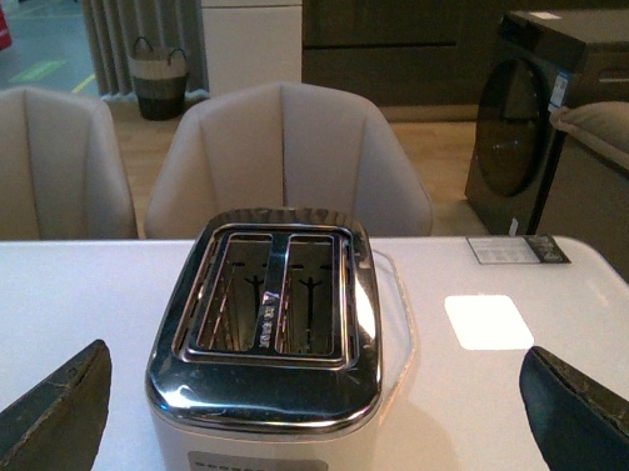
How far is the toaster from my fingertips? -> My estimate: 0.213 metres.
